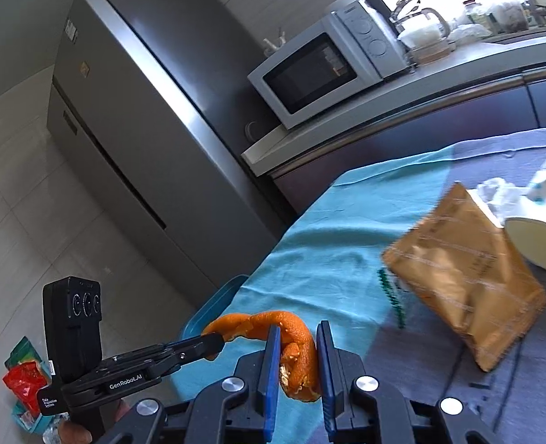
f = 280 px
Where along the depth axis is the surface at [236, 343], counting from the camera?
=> 27.5 cm
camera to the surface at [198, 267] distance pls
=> 111.8 cm
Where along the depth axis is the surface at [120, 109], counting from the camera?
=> 75.9 cm
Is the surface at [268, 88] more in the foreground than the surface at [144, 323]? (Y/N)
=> Y
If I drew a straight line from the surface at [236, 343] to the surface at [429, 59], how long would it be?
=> 86.4 cm
